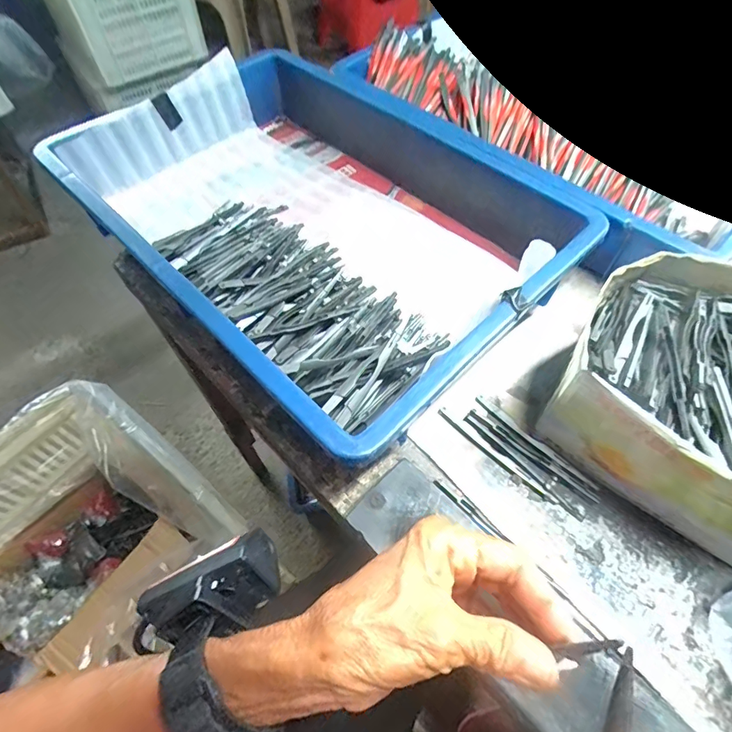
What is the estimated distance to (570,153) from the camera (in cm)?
42.6

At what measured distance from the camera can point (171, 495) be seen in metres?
0.721

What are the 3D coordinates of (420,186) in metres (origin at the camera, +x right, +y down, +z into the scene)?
(0.058, -0.190, 0.483)

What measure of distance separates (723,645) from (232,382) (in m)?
0.355

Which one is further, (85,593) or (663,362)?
(85,593)

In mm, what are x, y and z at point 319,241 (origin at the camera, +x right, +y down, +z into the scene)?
(-43, -115, 422)

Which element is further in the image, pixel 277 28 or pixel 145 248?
pixel 277 28

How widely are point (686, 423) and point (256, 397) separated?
0.288 metres

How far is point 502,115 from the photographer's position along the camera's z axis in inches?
17.28

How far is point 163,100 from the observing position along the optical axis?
0.451m

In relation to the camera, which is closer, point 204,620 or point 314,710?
point 314,710

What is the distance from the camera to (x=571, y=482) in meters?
0.315

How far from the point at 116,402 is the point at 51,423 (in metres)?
0.102

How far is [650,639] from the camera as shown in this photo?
26.9cm

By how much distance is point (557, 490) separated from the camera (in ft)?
1.035

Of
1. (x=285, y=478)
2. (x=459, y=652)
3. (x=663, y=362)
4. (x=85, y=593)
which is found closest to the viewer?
(x=459, y=652)

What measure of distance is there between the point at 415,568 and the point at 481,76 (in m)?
0.465

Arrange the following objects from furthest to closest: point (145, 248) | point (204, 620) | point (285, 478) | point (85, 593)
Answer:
point (285, 478)
point (85, 593)
point (145, 248)
point (204, 620)

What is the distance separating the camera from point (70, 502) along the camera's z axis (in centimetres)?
74.0

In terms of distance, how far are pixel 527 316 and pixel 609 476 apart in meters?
0.155

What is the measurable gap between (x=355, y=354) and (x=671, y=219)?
1.141 feet

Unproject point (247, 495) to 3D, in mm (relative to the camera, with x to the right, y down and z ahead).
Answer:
(-243, 265, 934)

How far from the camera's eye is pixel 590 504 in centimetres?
31.3
